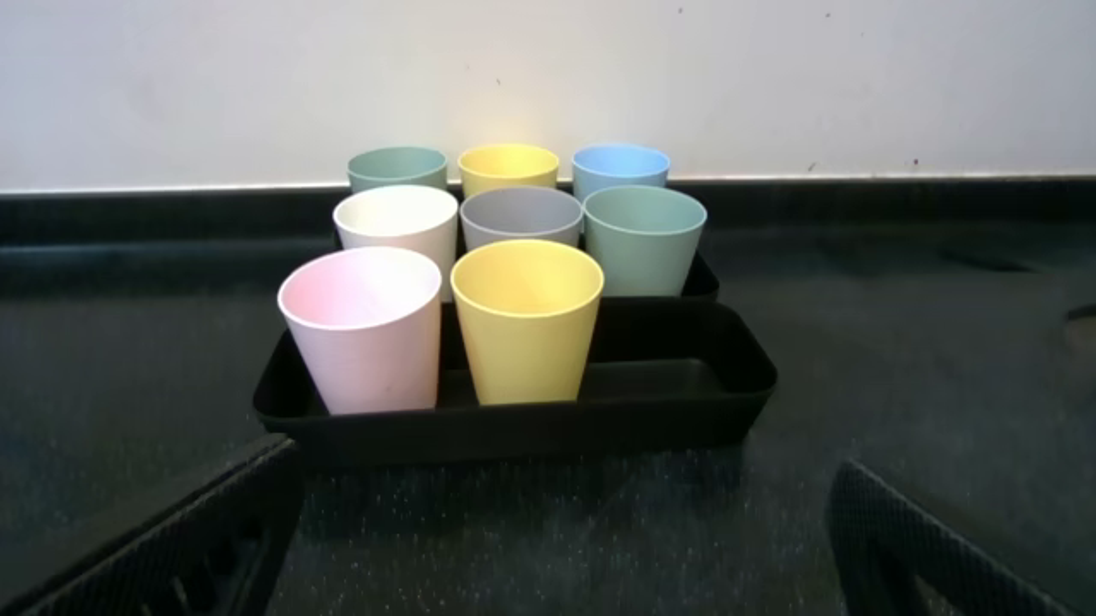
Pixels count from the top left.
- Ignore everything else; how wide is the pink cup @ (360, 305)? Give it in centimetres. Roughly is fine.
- around 7 cm
